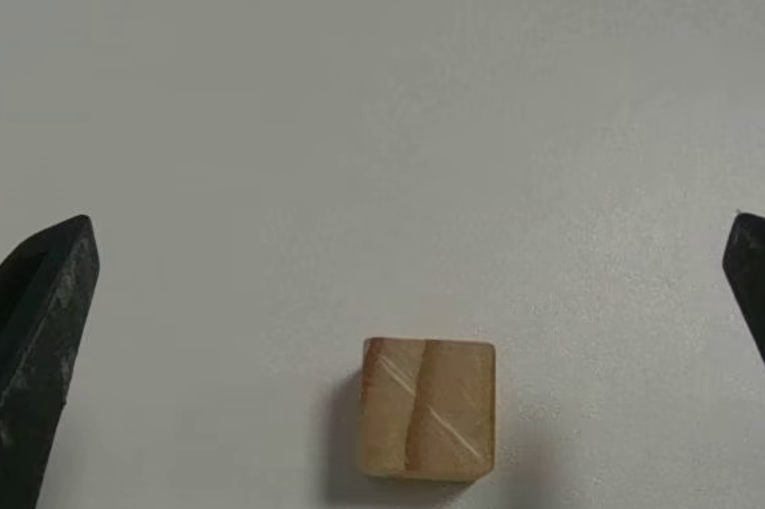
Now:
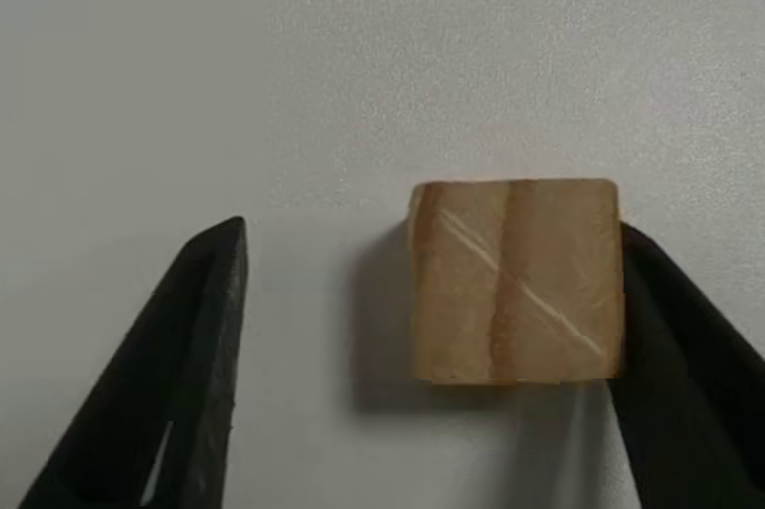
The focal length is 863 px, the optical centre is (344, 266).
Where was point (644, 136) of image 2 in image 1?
[524, 306]
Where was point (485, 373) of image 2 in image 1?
[401, 465]
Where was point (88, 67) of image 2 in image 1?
[140, 270]
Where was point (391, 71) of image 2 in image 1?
[348, 267]
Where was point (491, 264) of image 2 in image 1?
[410, 392]
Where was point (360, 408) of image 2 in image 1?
[327, 503]
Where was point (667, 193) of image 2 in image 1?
[541, 345]
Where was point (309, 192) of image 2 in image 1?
[293, 352]
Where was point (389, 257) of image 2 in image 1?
[350, 396]
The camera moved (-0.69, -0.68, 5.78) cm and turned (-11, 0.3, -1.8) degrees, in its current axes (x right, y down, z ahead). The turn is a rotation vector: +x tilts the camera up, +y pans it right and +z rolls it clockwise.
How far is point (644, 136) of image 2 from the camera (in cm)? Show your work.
In image 1: (524, 306)
Lens distortion: small
With the camera's turn undone = (524, 306) rotated by (11, -0.3, 1.8) degrees = (522, 145)
Parallax in x = 522 - 644 = -122 px
Pixels from centre = 522 - 344 = 178 px
Depth = (focal length * move right - pixels from centre * move ahead) / parallax = (863 * (-0.69) - 178 * 5.78) / (-122) = (-595.47 - 1028.84) / (-122) = -1624.31 / (-122) = 13.3 cm
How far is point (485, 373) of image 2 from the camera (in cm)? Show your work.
In image 1: (401, 465)
Lens distortion: small
With the camera's turn undone = (401, 465) rotated by (11, -0.3, 1.8) degrees = (392, 297)
Parallax in x = 392 - 485 = -93 px
Pixels from centre = 392 - 344 = 48 px
Depth = (focal length * move right - pixels from centre * move ahead) / parallax = (863 * (-0.69) - 48 * 5.78) / (-93) = (-595.47 - 277.44) / (-93) = -872.91 / (-93) = 9.4 cm
